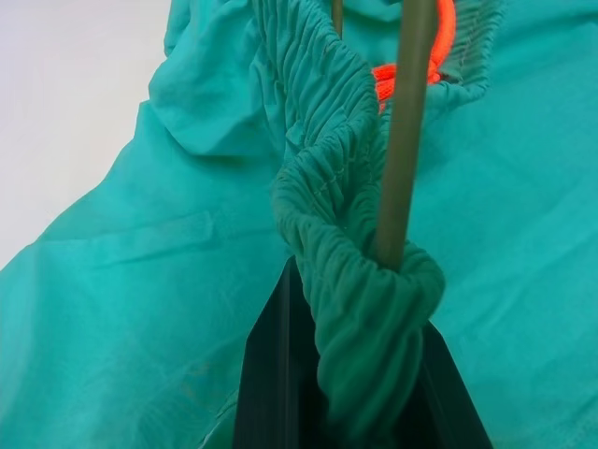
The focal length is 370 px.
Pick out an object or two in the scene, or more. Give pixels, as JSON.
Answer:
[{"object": "thin olive wire hanger", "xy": [403, 140]}]

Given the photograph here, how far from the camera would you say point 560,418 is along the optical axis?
0.408 feet

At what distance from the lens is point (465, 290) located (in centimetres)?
13.9

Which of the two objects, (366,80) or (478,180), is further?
(478,180)

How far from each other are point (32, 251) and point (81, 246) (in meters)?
0.021

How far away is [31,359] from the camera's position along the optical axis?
13.4cm

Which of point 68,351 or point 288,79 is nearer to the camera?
point 288,79

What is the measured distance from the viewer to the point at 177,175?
14.8 cm

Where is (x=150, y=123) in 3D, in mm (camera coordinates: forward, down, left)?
(155, -44, 63)

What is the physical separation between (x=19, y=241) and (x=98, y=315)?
7.6 centimetres

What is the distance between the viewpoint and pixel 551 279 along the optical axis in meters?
0.138

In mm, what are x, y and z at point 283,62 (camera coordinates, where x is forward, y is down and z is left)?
(107, -48, 5)

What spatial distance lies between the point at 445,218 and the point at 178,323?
110 millimetres

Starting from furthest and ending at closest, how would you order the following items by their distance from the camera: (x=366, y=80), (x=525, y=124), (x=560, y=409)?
(x=525, y=124) > (x=560, y=409) > (x=366, y=80)

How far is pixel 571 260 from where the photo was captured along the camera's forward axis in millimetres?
140

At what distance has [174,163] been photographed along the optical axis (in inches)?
5.85

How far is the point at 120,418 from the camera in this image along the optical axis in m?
0.125

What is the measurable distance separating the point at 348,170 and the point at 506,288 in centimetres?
9.9
